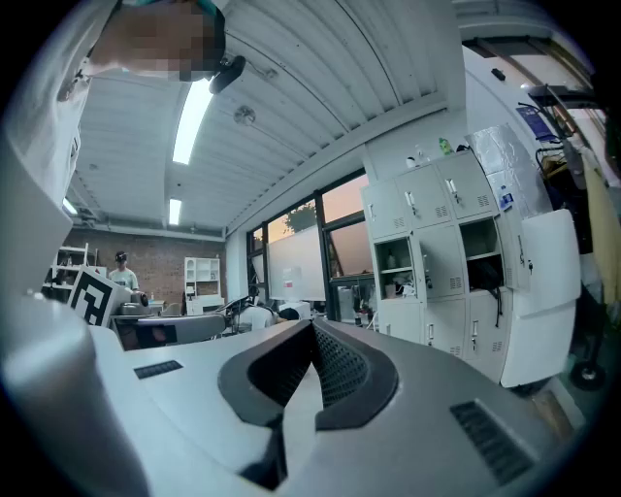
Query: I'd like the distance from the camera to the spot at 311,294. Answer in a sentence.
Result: Relative to the camera, the spot at 311,294 sits at a depth of 230 centimetres.
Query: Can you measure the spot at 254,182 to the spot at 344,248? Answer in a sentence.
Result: As the crow flies, the spot at 254,182 to the spot at 344,248 is 194 centimetres.
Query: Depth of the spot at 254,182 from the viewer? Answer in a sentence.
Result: From where the picture was taken, the spot at 254,182 is about 242 centimetres away.
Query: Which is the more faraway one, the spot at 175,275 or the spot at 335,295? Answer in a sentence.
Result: Out of the spot at 175,275 and the spot at 335,295, the one further from the camera is the spot at 175,275.
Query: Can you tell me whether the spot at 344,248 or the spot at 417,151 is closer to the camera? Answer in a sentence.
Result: Between the spot at 344,248 and the spot at 417,151, the one more in the foreground is the spot at 417,151.
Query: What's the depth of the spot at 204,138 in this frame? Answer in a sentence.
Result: Relative to the camera, the spot at 204,138 sits at a depth of 130 centimetres.
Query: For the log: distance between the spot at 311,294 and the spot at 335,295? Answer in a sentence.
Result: The distance separating the spot at 311,294 and the spot at 335,295 is roughly 38 centimetres.
